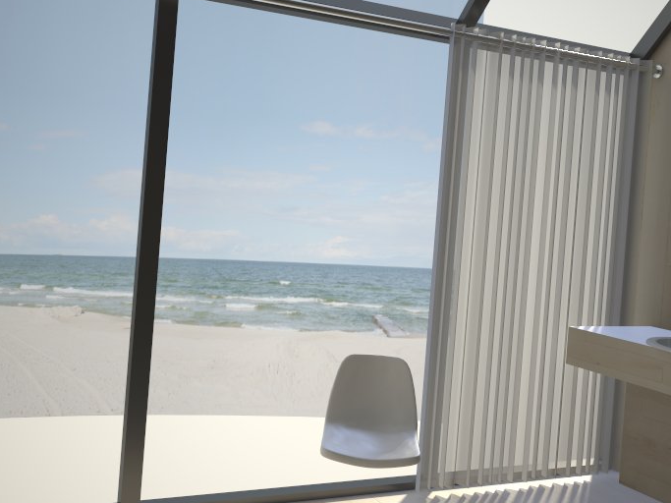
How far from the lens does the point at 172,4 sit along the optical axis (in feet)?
10.9

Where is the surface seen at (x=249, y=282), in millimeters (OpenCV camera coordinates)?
(-1386, 491, 14064)

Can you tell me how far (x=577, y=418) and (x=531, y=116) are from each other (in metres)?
1.49

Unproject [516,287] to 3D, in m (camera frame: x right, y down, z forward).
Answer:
(0.83, 0.16, 4.01)

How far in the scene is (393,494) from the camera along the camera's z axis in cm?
393

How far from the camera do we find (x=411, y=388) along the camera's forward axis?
3.50 metres

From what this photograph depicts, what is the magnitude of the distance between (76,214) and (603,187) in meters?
10.4

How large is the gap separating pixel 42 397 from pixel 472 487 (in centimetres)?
1051

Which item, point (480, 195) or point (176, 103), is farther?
point (176, 103)

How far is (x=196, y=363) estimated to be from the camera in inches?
550

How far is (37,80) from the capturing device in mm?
12830

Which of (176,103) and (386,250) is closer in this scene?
(176,103)

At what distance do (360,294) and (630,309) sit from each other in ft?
33.2

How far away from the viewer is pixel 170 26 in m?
3.34

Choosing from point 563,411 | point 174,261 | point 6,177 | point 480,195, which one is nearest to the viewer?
point 480,195

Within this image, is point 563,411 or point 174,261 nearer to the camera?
point 563,411

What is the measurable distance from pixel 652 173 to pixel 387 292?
33.5 feet

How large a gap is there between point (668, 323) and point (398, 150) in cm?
1031

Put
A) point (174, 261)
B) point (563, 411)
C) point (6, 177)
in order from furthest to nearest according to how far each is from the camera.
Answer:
point (174, 261)
point (6, 177)
point (563, 411)

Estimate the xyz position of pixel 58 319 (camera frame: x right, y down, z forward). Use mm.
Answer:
(-4158, 1017, 13256)

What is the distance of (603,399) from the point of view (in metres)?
4.31

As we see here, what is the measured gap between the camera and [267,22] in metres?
13.8

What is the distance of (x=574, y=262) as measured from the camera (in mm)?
4233
